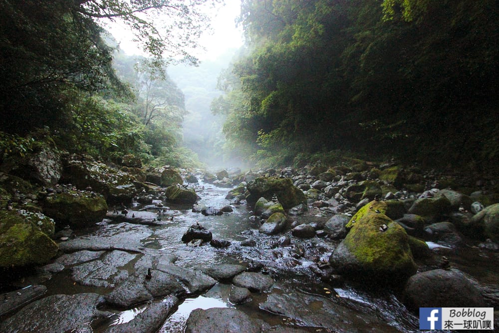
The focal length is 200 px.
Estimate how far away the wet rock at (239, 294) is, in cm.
200.6
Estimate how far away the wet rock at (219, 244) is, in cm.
334.4
